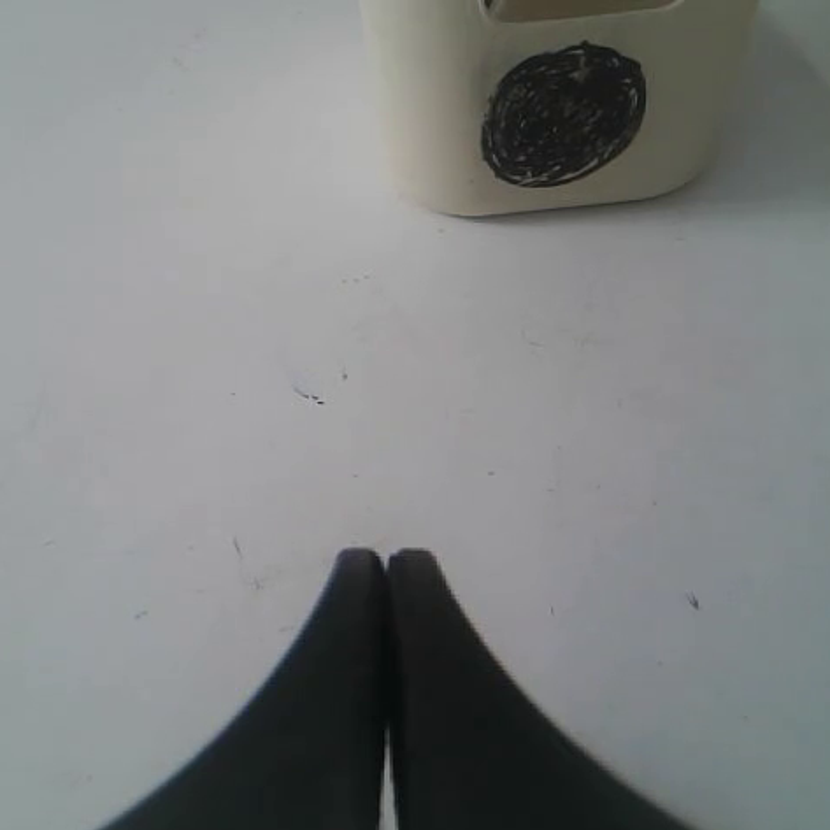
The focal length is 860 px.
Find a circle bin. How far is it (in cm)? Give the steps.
Pixel: (560, 106)
Endpoints: (381, 107), (723, 107)
Span in the image = 723 − 381 = 342 px
Physical span ≈ 14.5 cm
Depth = focal length × physical span / span in the image = 860 × 14.5 / 342 = 36.5 cm
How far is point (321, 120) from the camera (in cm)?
48.2
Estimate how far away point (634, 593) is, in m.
0.252
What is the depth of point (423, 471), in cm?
29.2
